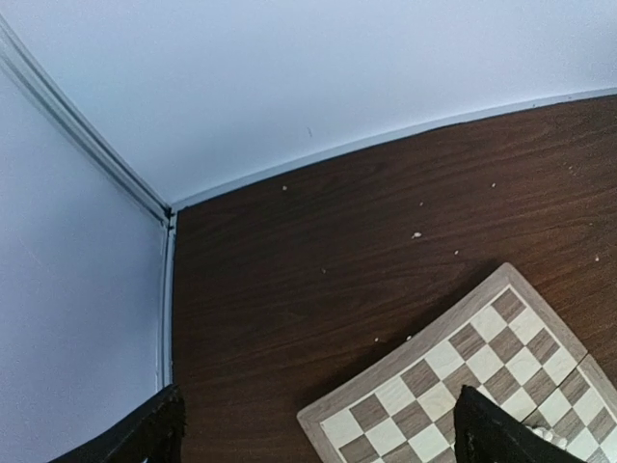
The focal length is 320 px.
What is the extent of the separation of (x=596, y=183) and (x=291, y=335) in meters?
0.490

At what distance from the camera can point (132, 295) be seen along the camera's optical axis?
1.381 ft

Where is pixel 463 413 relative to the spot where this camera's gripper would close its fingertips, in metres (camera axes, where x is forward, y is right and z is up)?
(-0.008, 0.045, -0.001)

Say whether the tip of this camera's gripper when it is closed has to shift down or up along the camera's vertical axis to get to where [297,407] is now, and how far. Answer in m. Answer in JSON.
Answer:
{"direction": "down", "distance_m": 0.133}

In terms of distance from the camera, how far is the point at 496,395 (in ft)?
0.860

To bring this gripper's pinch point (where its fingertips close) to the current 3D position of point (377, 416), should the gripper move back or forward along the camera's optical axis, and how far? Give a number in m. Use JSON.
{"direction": "forward", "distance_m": 0.192}

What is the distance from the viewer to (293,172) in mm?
508

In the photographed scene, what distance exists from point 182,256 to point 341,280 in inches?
10.21

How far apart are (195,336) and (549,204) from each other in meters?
0.520

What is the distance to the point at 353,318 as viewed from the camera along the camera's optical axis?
369 mm

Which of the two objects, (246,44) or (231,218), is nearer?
(246,44)

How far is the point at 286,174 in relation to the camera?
1.674 ft

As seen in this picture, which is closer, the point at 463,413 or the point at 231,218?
the point at 463,413

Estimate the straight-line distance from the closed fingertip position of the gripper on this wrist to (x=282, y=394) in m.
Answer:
0.281

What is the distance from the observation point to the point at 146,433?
0.223 ft

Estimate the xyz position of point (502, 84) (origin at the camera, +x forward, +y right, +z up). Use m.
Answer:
(0.450, 0.317, 0.268)

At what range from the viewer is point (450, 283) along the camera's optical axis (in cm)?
35.8

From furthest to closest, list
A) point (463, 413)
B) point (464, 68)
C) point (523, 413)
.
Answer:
point (464, 68), point (523, 413), point (463, 413)

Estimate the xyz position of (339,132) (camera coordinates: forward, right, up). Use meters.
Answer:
(0.504, 0.037, 0.176)

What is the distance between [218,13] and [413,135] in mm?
338

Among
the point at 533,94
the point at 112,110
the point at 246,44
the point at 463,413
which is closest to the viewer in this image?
the point at 463,413

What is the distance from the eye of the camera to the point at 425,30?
1.209 feet

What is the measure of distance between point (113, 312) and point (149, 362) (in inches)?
3.53

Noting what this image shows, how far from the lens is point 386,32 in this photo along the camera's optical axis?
369 mm

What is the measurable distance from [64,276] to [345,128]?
458 mm

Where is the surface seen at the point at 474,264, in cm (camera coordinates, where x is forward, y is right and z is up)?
(36.0, 19.0, -2.8)

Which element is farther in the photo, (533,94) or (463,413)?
(533,94)
